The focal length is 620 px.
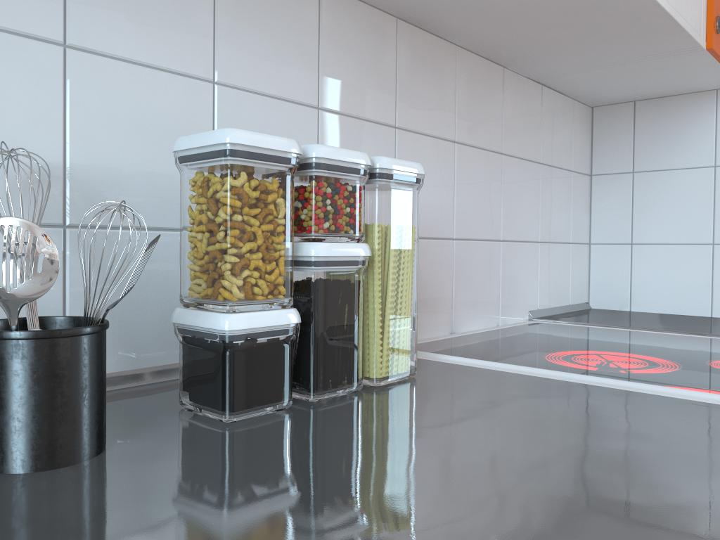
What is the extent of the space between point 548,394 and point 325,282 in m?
0.28

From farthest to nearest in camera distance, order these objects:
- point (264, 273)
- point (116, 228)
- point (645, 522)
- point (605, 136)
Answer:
1. point (605, 136)
2. point (116, 228)
3. point (264, 273)
4. point (645, 522)

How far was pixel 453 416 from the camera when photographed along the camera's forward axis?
583mm

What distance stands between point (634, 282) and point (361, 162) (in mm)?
1226

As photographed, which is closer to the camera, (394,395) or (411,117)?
(394,395)

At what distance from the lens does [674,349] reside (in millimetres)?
1003

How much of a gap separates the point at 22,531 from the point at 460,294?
976mm

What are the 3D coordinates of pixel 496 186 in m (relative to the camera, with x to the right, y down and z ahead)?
(0.33, -0.16, 1.32)

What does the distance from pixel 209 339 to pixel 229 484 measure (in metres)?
0.17

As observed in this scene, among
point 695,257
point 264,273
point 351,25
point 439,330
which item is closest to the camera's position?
point 264,273

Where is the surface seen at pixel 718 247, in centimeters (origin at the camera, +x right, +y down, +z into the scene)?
(91, -4, 150)

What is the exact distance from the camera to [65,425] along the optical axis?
44 centimetres

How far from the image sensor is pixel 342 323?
2.15 feet

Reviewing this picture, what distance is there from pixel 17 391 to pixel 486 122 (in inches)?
42.2

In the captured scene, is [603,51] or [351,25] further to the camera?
[603,51]

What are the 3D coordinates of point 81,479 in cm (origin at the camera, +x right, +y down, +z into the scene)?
(-17, 14, 42)

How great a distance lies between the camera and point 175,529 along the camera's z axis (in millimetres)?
344

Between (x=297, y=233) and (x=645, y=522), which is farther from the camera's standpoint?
(x=297, y=233)

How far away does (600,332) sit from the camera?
1212mm

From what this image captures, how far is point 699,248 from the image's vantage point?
1522 mm

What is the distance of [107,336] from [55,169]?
0.19 metres

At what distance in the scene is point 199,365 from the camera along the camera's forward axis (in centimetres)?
58

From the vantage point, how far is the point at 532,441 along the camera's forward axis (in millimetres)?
509
